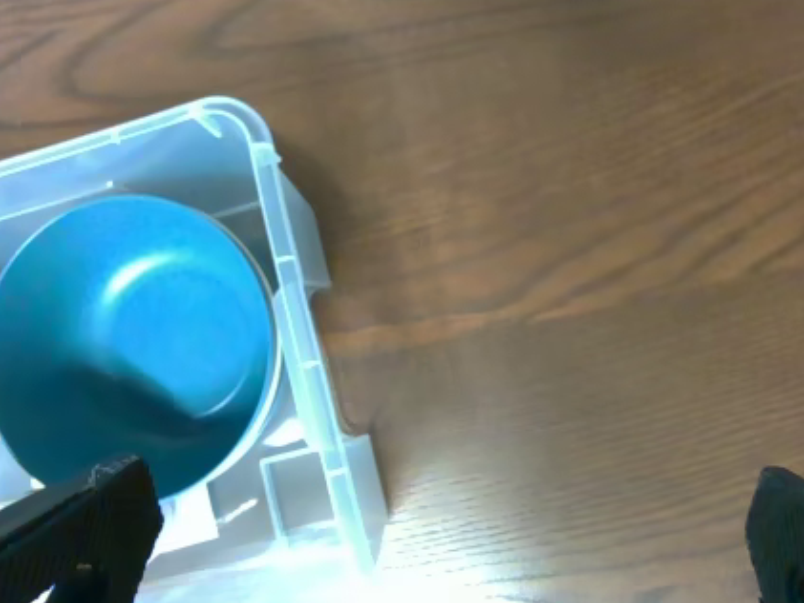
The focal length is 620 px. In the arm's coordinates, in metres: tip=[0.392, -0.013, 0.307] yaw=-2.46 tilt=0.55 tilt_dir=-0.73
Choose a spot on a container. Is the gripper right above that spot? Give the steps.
Container: pixel (281, 525)
Spot straight below the gripper: (491, 393)
Gap right in the picture ≈ -0.139 m
Gap up in the picture ≈ -0.089 m
Picture right, in the arm's axes = (cos(yaw), sin(yaw)) = (cos(-2.46), sin(-2.46)) = (-0.777, -0.630)
Picture up, in the arm's axes = (-sin(yaw), cos(yaw)) = (0.630, -0.777)
Move = gap right × picture right + gap up × picture up = -0.139 × (-0.777, -0.630) + (-0.089) × (0.630, -0.777) = (0.052, 0.157) m
New position = tip + move = (0.392, -0.013) + (0.052, 0.157) = (0.444, 0.144) m
Distance to move = √(0.052² + 0.157²) = 0.165 m
Lined up (within 0.02 m)? 0.165 ≥ 0.02, so no
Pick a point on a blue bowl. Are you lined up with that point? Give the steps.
Blue bowl: pixel (132, 344)
Spot straight below the gripper: (491, 393)
Gap right in the picture ≈ -0.228 m
Gap up in the picture ≈ 0.030 m
Picture right, in the arm's axes = (cos(yaw), sin(yaw)) = (cos(-2.46), sin(-2.46)) = (-0.777, -0.630)
Picture up, in the arm's axes = (-sin(yaw), cos(yaw)) = (0.630, -0.777)
Move = gap right × picture right + gap up × picture up = -0.228 × (-0.777, -0.630) + 0.030 × (0.630, -0.777) = (0.196, 0.120) m
New position = tip + move = (0.392, -0.013) + (0.196, 0.120) = (0.588, 0.107) m
Distance to move = √(0.196² + 0.120²) = 0.230 m
Lined up (within 0.02 m)? 0.230 ≥ 0.02, so no
